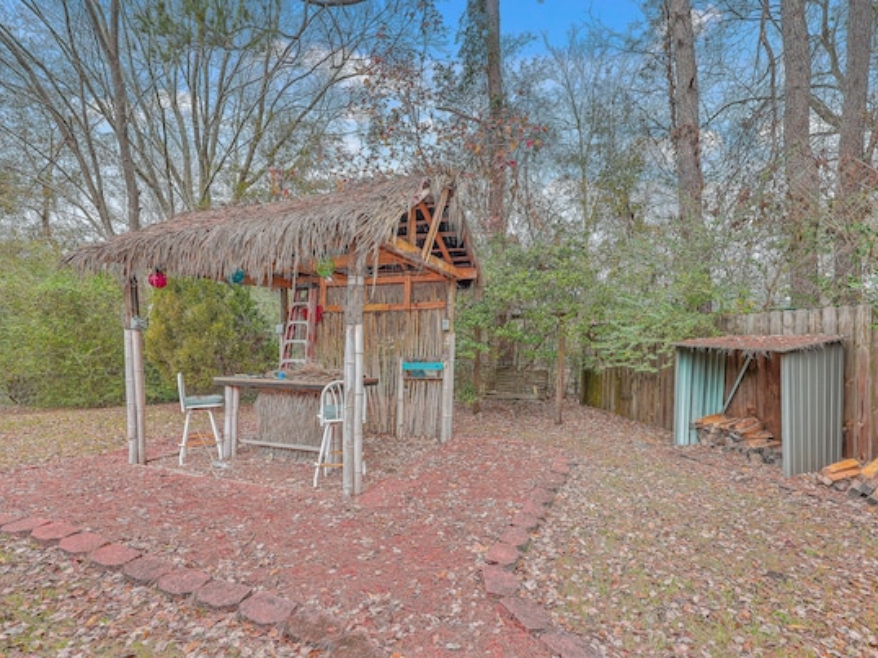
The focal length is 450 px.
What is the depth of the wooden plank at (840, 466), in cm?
436.7
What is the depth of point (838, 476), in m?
4.191
